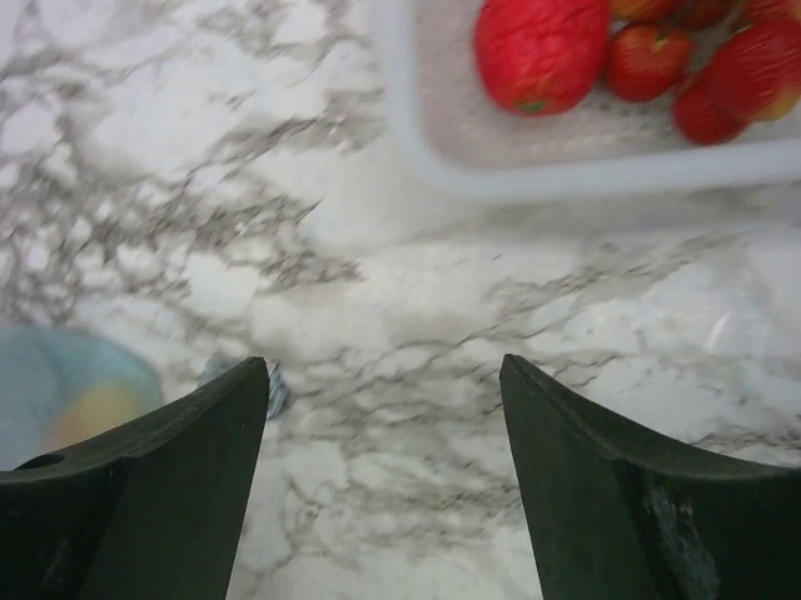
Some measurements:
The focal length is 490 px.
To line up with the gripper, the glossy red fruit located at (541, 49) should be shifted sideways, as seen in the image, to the left.
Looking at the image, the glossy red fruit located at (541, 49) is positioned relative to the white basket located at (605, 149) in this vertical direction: up.
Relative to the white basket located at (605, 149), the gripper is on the left.
